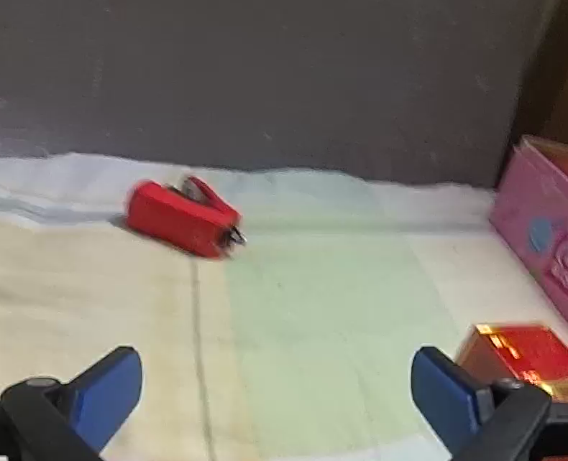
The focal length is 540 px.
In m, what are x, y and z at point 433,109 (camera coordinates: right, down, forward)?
(0.128, -0.104, 0.439)

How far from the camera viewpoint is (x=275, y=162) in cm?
42.9

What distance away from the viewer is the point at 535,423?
0.081m

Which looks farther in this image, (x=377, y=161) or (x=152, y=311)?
(x=377, y=161)

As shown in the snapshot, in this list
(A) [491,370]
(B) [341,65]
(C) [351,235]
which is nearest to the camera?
(A) [491,370]

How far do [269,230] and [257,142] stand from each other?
0.374 feet

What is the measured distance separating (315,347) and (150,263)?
94 mm

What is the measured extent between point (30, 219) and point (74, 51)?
0.460 feet

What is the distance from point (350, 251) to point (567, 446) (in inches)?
9.65

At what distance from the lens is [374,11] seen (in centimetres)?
38.6

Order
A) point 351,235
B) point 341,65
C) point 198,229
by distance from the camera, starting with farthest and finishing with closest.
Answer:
point 341,65 > point 351,235 > point 198,229

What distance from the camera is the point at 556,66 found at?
1.412 feet

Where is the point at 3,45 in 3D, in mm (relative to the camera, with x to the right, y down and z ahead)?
(-199, -133, 330)

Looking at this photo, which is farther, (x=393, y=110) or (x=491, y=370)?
(x=393, y=110)

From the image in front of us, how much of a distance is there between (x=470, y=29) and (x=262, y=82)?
18.2 cm

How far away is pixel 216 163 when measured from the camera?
41.7 centimetres

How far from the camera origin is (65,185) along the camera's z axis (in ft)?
1.062

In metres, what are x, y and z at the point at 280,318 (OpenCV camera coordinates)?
(-0.002, 0.042, 0.257)

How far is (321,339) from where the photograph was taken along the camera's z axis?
0.251m

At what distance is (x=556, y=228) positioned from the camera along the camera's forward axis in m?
0.336

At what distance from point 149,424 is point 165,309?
2.69 inches

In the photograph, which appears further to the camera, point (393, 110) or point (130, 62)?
point (393, 110)

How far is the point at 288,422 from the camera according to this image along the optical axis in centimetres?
20.2
